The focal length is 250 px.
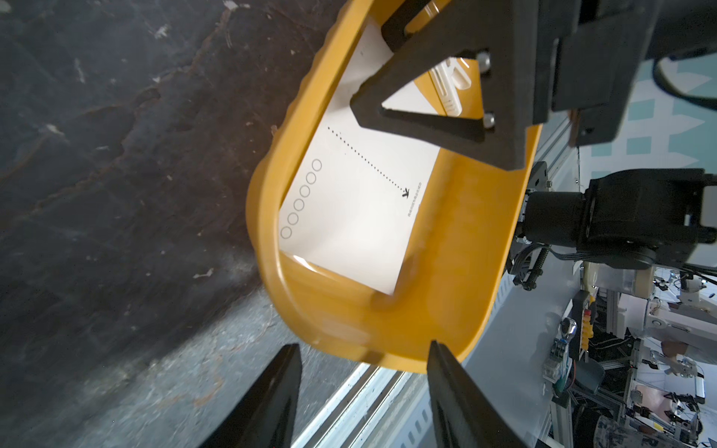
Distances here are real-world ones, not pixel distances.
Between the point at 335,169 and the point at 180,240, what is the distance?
0.08 metres

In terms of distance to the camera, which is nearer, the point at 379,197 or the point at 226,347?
the point at 226,347

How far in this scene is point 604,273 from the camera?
0.60 metres

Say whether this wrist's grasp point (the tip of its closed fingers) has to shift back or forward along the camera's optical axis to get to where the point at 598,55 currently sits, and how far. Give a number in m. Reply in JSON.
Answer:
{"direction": "back", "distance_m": 0.020}

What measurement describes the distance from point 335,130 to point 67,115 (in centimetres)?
10.7

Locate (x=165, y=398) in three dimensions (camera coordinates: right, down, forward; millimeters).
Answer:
(-87, 75, 110)

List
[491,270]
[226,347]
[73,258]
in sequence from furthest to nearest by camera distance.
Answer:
[491,270], [226,347], [73,258]

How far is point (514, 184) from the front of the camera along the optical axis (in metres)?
0.18

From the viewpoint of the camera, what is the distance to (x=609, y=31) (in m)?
0.07

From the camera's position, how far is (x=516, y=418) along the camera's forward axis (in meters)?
0.40

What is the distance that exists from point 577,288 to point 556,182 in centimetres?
32.6

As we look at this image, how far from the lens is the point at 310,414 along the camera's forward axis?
0.16 m

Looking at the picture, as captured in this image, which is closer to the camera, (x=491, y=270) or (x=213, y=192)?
(x=213, y=192)

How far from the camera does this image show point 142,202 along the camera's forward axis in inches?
3.92

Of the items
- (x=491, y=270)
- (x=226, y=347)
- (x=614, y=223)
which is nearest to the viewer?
(x=226, y=347)

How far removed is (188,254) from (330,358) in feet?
0.35

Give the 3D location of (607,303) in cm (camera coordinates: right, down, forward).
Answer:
(91.6, 30.1, 93.4)

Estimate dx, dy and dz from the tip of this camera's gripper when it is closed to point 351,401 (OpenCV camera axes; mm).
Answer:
(-8, 76, 89)

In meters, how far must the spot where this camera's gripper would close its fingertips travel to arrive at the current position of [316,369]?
0.08

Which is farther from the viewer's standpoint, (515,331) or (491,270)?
(515,331)

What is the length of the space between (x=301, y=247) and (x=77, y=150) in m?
0.09

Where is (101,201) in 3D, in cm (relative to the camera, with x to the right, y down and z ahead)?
(-9.6, -0.6, 9.2)

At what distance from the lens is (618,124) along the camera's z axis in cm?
9.2

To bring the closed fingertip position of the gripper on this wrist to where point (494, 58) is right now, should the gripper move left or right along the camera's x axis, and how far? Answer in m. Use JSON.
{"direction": "right", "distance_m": 0.044}

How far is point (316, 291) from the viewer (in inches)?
5.68

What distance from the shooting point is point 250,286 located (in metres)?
0.13
